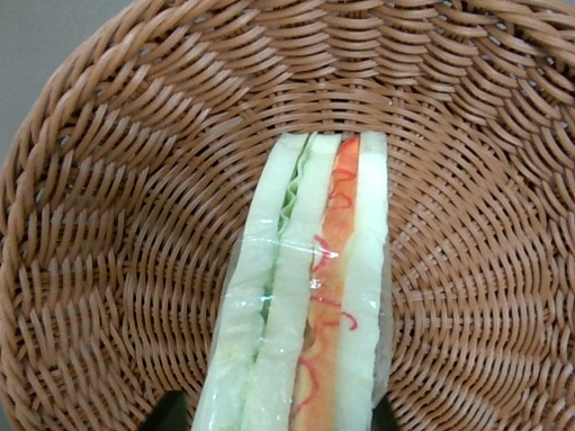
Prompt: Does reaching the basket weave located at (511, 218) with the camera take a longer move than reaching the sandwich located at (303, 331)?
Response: Yes

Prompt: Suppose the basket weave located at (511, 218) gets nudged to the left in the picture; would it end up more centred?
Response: Yes

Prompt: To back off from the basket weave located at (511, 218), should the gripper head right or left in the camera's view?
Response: Left

